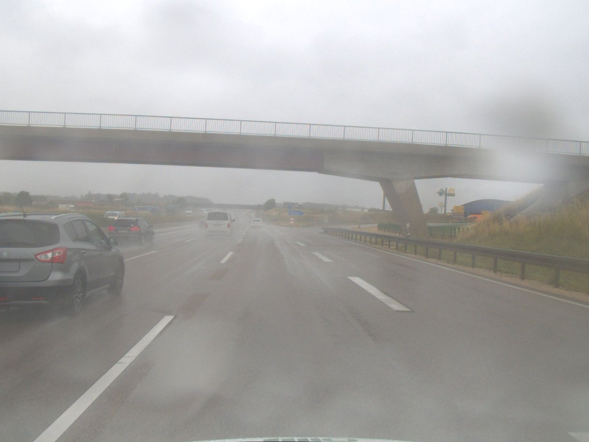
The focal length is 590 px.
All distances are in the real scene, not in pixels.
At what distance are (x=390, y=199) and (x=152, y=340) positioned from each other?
41762 mm

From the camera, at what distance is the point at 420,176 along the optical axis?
45.1 meters

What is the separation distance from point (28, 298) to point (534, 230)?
2450cm

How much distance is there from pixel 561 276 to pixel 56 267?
13930mm

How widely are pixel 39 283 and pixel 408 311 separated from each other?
6.15 m

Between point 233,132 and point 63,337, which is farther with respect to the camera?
point 233,132

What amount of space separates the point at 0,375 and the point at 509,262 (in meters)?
17.3

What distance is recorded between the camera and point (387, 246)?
36622mm

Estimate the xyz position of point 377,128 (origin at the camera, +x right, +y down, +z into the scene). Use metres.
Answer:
(5.97, -6.38, 42.98)

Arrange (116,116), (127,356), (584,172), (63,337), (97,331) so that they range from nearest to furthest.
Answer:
(127,356), (63,337), (97,331), (116,116), (584,172)

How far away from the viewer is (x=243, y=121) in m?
42.3

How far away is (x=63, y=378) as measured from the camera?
18.5 ft

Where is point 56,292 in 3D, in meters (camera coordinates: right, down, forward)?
(-2.87, 0.82, 7.09)

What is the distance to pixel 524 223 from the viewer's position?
27979 millimetres

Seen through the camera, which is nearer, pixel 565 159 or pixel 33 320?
pixel 33 320

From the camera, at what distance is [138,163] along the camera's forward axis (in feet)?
151

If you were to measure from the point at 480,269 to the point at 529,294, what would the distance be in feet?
21.8

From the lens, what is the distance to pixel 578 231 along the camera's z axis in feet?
75.0

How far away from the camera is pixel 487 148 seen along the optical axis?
43297mm

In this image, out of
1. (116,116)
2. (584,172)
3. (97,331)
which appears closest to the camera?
(97,331)

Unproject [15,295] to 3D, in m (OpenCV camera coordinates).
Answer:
(-3.25, 0.83, 6.84)

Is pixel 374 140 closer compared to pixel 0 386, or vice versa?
pixel 0 386

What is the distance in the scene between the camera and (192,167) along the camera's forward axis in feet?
153
